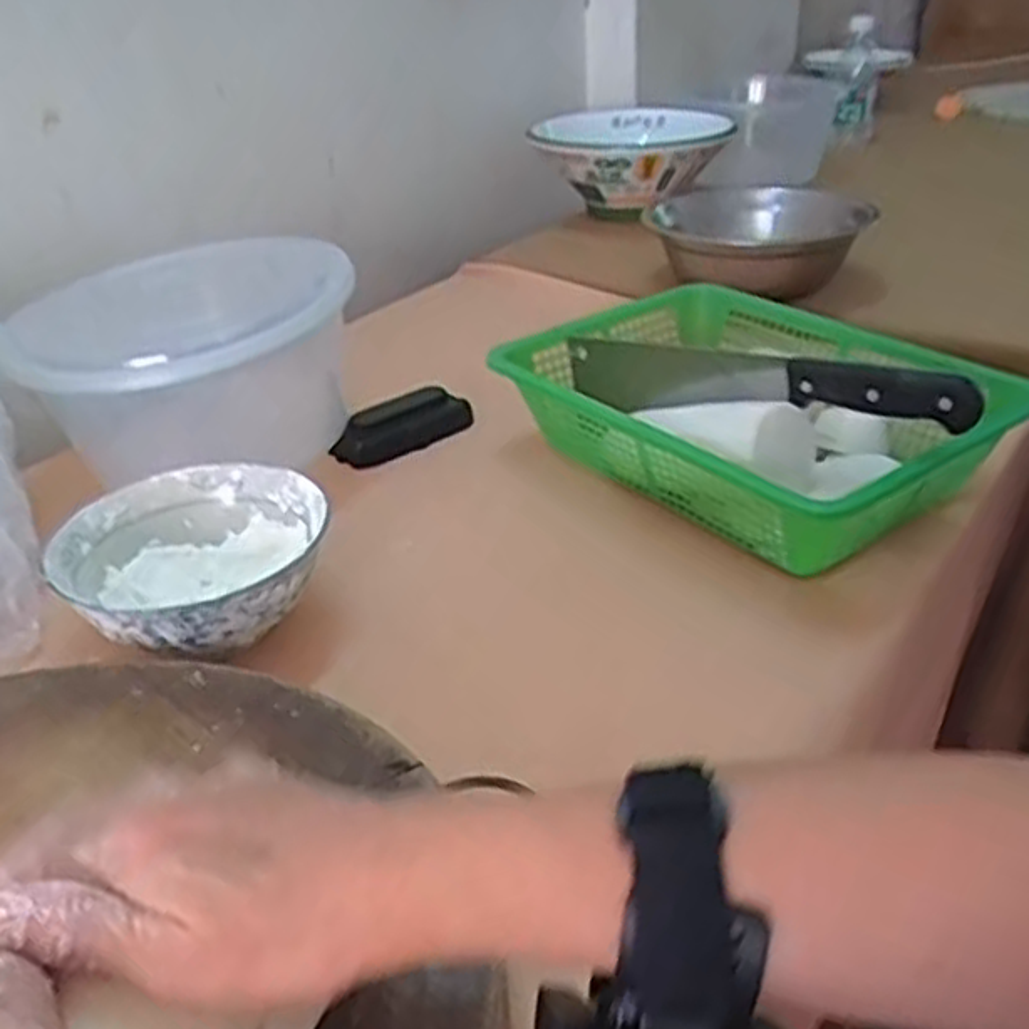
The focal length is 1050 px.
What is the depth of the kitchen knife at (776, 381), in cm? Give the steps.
Edges: (571, 370), (982, 410)
True size parallel to the image plane ≈ 25.5 cm
Size in the image = sqrt((982 - 571)^2 + (410 - 370)^2) = 413 px
Depth = focal length * true size / size in the image = 1050 * 25.5 / 413 = 64.8 cm
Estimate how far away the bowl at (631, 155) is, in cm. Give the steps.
Edges: (527, 140), (737, 126)
True size parallel to the image plane ≈ 24.7 cm
Size in the image = sqrt((737 - 527)^2 + (140 - 126)^2) = 210 px
Depth = focal length * true size / size in the image = 1050 * 24.7 / 210 = 123.5 cm
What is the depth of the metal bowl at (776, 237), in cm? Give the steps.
Edges: (644, 220), (876, 220)
True size parallel to the image plane ≈ 21.6 cm
Size in the image = 876 - 644 = 232 px
Depth = focal length * true size / size in the image = 1050 * 21.6 / 232 = 97.8 cm
